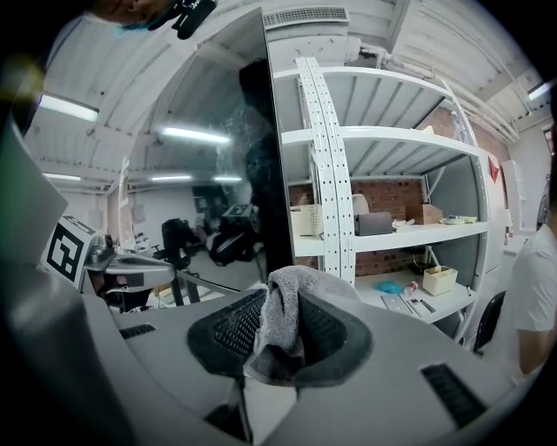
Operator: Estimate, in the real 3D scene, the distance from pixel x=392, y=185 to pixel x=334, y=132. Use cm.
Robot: 96.4 centimetres
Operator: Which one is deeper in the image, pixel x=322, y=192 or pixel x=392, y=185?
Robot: Pixel x=392, y=185
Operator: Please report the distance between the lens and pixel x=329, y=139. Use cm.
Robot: 43.3 centimetres
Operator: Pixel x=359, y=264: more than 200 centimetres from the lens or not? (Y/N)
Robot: N
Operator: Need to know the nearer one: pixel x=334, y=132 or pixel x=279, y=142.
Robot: Pixel x=279, y=142
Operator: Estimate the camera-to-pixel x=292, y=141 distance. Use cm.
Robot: 46.0 centimetres
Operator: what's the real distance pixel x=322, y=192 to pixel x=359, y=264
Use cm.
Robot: 92.4 centimetres
